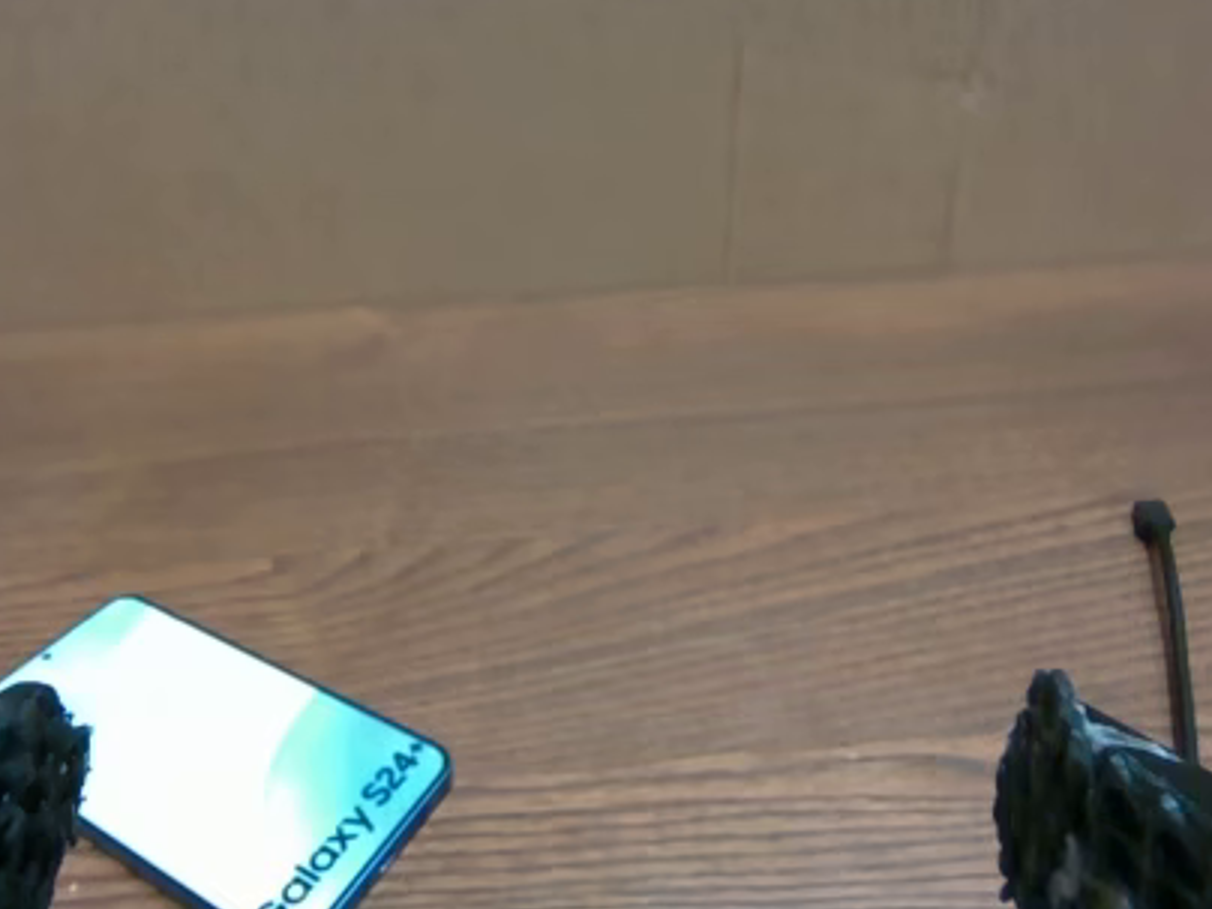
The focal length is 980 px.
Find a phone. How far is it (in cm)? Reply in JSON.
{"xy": [262, 787], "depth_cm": 29.0}
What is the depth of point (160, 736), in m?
0.308
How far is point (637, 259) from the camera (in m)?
0.629
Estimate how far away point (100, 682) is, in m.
0.328
